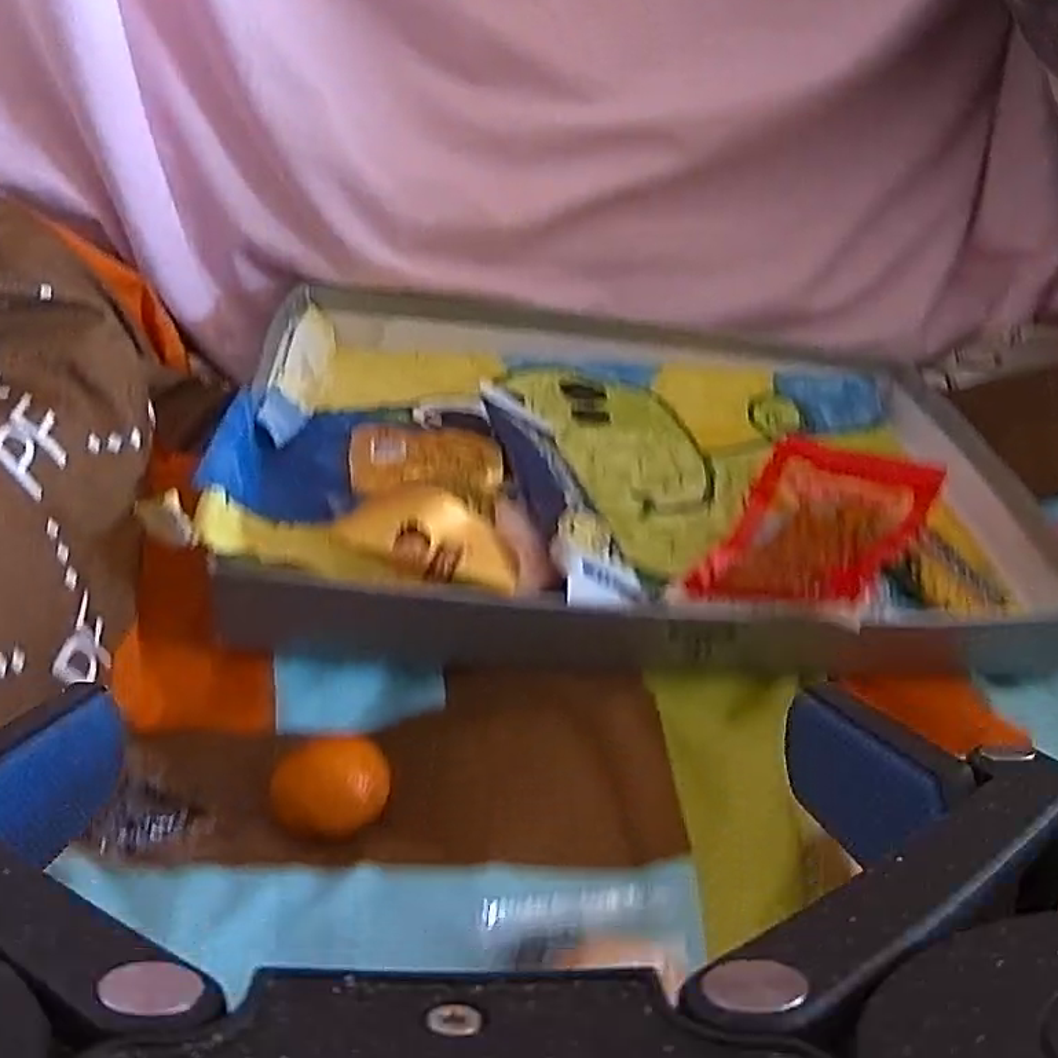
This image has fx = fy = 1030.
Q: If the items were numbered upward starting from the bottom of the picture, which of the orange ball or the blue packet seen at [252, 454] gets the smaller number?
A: the orange ball
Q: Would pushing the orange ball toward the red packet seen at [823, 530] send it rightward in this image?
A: yes
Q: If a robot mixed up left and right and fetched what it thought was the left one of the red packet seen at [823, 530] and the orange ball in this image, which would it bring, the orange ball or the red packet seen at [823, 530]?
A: the red packet
